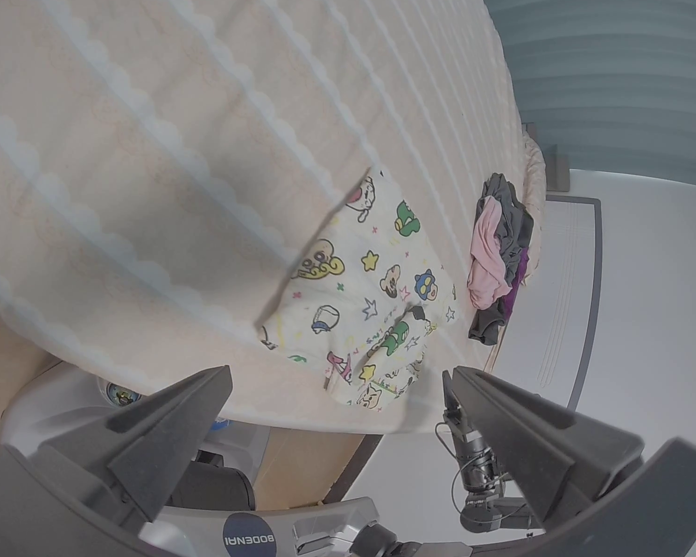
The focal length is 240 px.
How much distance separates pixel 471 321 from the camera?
67.1 centimetres

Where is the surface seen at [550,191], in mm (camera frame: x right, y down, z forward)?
(1324, -534, 1234)

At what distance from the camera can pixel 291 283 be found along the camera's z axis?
20.2 centimetres

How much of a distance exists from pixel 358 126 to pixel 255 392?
0.966 ft

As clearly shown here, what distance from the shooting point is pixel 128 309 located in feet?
0.418

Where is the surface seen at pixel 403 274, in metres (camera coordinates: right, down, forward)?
(0.072, -0.005, 0.310)

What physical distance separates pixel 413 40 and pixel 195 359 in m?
0.497

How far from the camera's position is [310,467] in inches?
39.30

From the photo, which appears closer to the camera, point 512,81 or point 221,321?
point 221,321

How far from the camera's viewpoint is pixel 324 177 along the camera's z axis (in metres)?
0.219

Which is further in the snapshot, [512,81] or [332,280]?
[512,81]

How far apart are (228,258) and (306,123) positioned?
0.138 meters

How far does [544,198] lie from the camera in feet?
3.798

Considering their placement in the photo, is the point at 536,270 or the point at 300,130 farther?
the point at 536,270

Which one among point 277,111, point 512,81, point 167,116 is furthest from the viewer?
point 512,81

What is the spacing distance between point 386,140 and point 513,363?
45.93 inches

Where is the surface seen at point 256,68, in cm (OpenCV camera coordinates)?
(-7.4, -16.9, 14.5)

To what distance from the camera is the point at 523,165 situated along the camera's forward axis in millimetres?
943

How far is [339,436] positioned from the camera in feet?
3.697

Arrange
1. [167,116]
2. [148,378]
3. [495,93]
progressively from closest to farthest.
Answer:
1. [167,116]
2. [148,378]
3. [495,93]

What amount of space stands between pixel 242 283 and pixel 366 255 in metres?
0.117

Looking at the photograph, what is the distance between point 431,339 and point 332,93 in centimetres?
45.4

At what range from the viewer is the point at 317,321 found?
0.659ft
